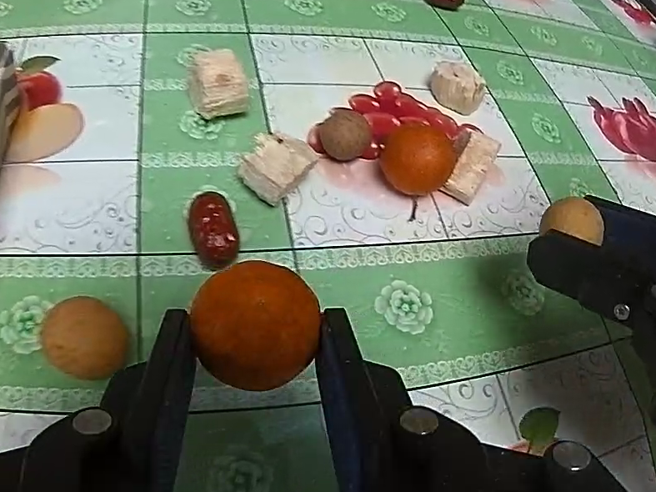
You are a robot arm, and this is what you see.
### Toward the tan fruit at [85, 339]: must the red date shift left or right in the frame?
left

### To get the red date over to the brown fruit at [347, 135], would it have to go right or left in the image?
right

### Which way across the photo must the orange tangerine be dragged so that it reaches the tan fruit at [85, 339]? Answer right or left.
left

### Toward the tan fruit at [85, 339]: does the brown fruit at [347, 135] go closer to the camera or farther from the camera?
closer

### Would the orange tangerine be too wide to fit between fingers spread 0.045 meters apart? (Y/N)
N

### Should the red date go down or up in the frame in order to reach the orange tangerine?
down

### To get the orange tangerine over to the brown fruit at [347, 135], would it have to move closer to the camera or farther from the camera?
farther

